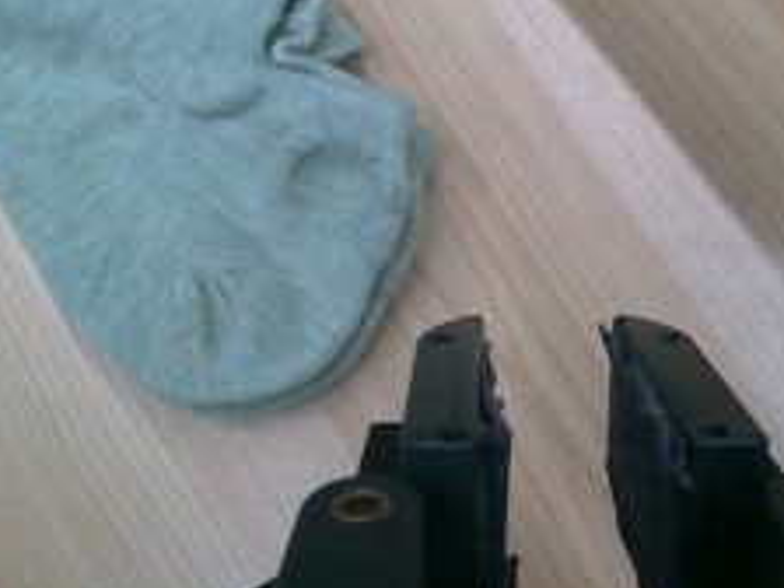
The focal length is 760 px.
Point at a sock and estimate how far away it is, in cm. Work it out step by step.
Pixel: (204, 166)
Endpoints: (1, 204), (331, 13)
Span in the image = sqrt((331 - 1)^2 + (204 - 13)^2) = 381 px
True span ≈ 8.5 cm
Distance from the camera = focal length * true span / span in the image = 760 * 8.5 / 381 = 17.0 cm
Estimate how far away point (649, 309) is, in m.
0.159
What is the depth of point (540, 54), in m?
0.168
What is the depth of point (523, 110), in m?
0.166
